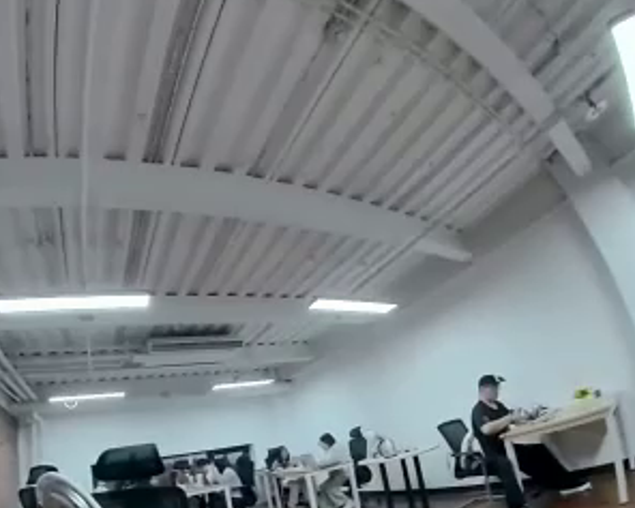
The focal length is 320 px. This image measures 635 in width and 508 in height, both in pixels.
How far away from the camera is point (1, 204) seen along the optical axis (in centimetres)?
135.3

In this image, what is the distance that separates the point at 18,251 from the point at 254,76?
2.179m

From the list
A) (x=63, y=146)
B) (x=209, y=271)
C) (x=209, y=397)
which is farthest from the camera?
(x=209, y=397)

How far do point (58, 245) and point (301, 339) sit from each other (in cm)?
406.2

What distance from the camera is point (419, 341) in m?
4.333

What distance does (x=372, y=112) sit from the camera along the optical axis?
2.381 meters

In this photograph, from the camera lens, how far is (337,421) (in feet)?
16.088

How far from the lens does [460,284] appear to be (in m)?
4.119

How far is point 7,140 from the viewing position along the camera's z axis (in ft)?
4.517

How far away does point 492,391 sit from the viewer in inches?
119.68

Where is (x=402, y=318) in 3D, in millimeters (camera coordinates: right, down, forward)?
(1184, 837, 4596)

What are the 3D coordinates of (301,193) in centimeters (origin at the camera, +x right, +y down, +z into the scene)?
(-11.7, -47.0, 268.0)

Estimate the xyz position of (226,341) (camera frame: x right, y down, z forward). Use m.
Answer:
(-1.214, 1.172, 4.216)

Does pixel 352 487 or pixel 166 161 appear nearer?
pixel 166 161

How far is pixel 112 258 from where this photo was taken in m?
2.488

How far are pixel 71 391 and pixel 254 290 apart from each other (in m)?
3.105

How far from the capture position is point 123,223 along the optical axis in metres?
2.267

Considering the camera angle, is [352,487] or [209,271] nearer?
[209,271]

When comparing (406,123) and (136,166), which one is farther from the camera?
(406,123)

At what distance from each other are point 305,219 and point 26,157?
6.377 ft

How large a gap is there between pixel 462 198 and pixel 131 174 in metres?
3.114

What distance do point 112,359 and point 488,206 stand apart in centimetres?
500.0

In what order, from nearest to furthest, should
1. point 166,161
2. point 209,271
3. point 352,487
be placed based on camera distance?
point 166,161, point 209,271, point 352,487
